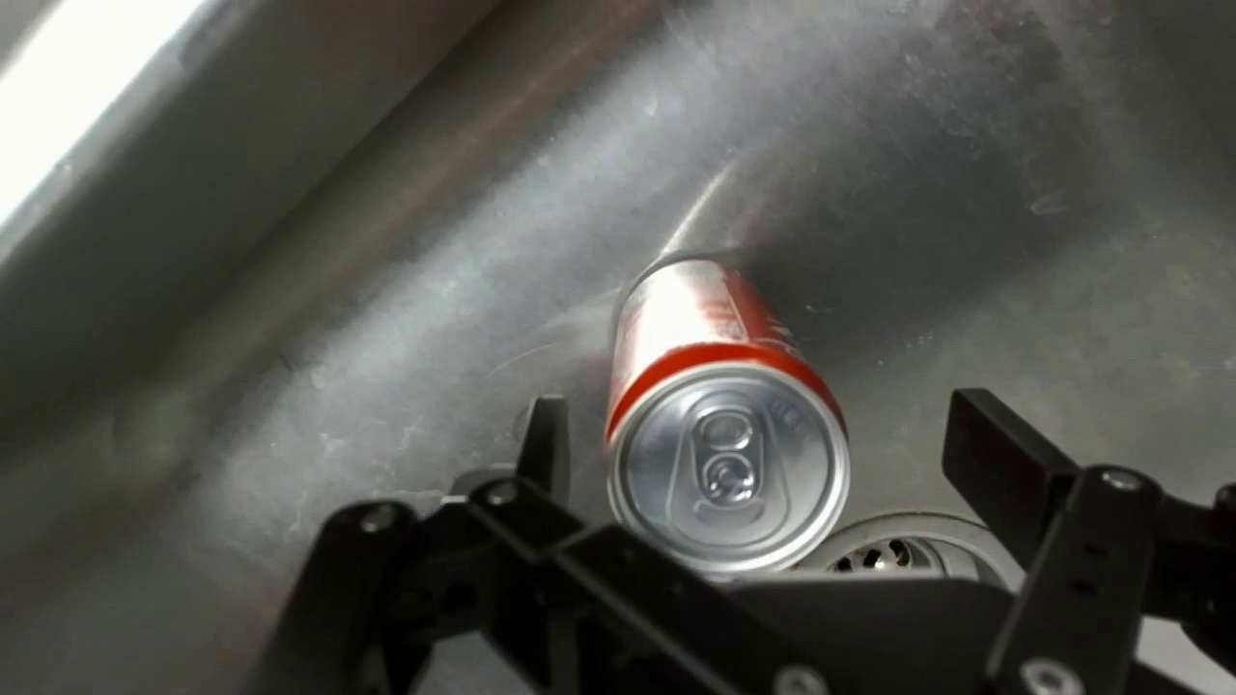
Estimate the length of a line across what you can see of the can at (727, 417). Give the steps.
Actual size ≈ 5.2 cm
Edge pixels: (607, 417), (841, 417)
Apparent size = 841 - 607 = 234 px
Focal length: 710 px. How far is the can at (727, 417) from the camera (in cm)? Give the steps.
Distance = focal length * actual size / apparent size = 710 * 5.2 / 234 = 15.8 cm
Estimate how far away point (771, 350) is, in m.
0.157
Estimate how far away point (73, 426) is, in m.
0.220
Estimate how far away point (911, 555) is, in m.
0.272
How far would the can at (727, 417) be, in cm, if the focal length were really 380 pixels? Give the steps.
Distance = focal length * actual size / apparent size = 380 * 5.2 / 234 = 8.4 cm
